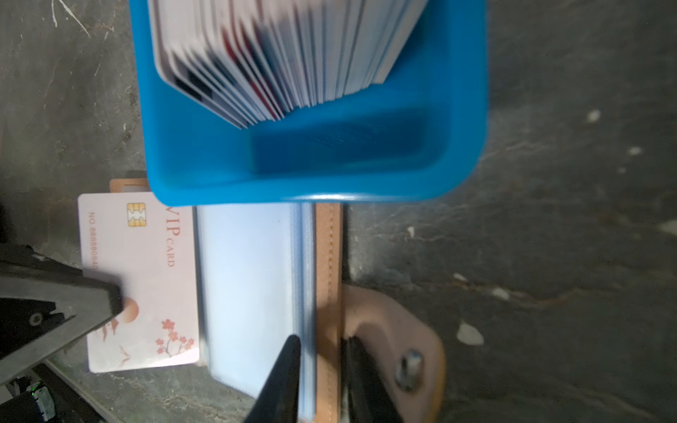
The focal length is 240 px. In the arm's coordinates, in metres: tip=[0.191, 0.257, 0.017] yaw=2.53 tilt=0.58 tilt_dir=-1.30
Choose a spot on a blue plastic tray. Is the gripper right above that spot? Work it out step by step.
Blue plastic tray: at (391, 143)
Going straight down, the gripper lands at: (329, 345)
Gap right in the image: about 0.020 m
Gap up in the image: about 0.074 m
Image right, in the arm's axes = (cos(yaw), sin(yaw)) = (cos(2.53), sin(2.53)) = (-0.819, 0.574)
Image up, in the arm's axes = (-sin(yaw), cos(yaw)) = (-0.574, -0.819)
Move = gap right * image right + gap up * image up = 0.020 * (-0.819, 0.574) + 0.074 * (-0.574, -0.819) = (-0.059, -0.049) m
Goal = tip + move = (0.191, 0.257) + (-0.059, -0.049) = (0.132, 0.208) m
Length of the move = sqrt((-0.059)^2 + (-0.049)^2) = 0.077 m
Lined up (within 0.02 m)? 0.077 >= 0.02, so no
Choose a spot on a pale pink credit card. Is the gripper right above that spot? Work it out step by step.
Pale pink credit card: at (137, 240)
Going straight down, the gripper lands at: (329, 345)
Gap right in the image: about -0.101 m
Gap up in the image: about 0.033 m
Image right, in the arm's axes = (cos(yaw), sin(yaw)) = (cos(2.53), sin(2.53)) = (-0.819, 0.574)
Image up, in the arm's axes = (-sin(yaw), cos(yaw)) = (-0.574, -0.819)
Move = gap right * image right + gap up * image up = -0.101 * (-0.819, 0.574) + 0.033 * (-0.574, -0.819) = (0.064, -0.085) m
Goal = tip + move = (0.191, 0.257) + (0.064, -0.085) = (0.255, 0.172) m
Length of the move = sqrt(0.064^2 + (-0.085)^2) = 0.106 m
Lined up (within 0.02 m)? 0.106 >= 0.02, so no
